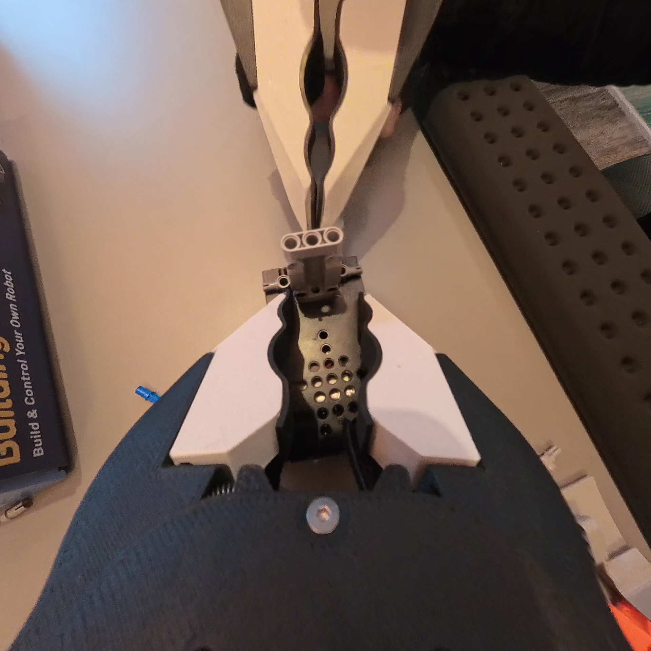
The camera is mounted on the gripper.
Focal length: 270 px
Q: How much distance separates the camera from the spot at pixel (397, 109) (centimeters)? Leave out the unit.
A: 17.4
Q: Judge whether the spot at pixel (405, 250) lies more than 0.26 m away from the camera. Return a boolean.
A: false
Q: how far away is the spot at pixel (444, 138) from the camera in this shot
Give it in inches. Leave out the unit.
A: 8.2
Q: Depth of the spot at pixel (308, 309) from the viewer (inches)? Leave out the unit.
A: 5.7
